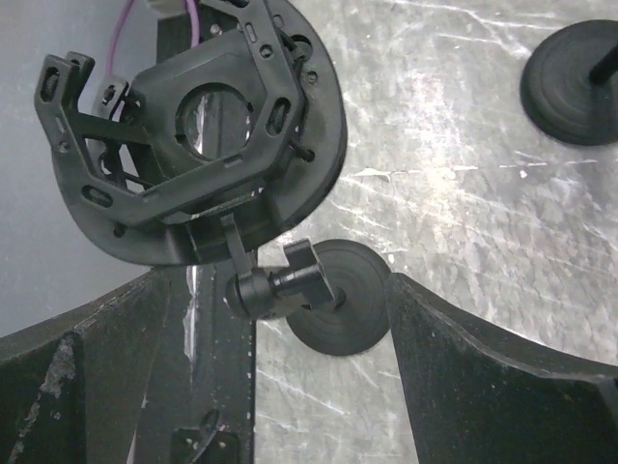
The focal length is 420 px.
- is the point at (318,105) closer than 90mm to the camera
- No
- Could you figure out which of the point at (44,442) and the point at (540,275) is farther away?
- The point at (540,275)
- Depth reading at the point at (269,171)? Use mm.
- 125mm
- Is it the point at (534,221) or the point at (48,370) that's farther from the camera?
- The point at (534,221)
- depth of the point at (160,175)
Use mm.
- 173mm
